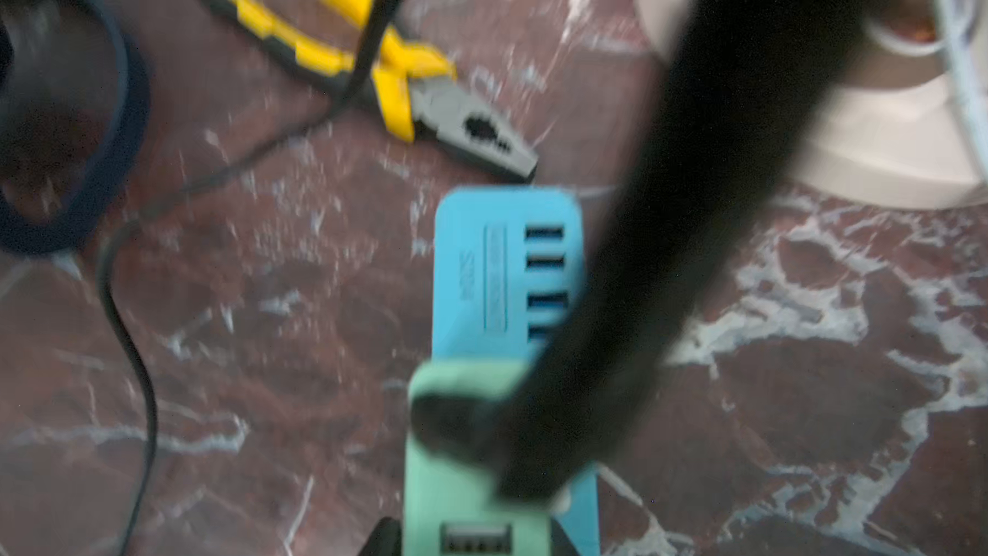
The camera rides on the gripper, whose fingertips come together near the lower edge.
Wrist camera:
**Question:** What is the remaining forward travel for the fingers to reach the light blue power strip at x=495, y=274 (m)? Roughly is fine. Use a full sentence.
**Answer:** The axial distance from the jaws to the light blue power strip at x=495, y=274 is 0.05 m.

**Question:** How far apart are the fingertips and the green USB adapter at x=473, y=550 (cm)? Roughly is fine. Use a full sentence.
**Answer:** Distance from the claw tips to the green USB adapter at x=473, y=550 is estimated at 3 cm.

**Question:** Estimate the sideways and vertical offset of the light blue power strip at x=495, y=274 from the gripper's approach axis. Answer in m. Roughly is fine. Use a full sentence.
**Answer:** The sideways and vertical offset from the gripper's axis to the light blue power strip at x=495, y=274 is 0.01 m right and 0.05 m up.

